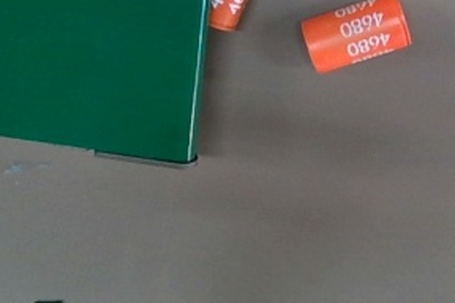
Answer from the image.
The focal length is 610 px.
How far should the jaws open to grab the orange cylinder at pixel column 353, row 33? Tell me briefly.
The orange cylinder at pixel column 353, row 33: about 46 mm.
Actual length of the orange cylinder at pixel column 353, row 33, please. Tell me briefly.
I'd say 81 mm.
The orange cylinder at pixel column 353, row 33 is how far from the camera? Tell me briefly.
Depth: 488 mm.
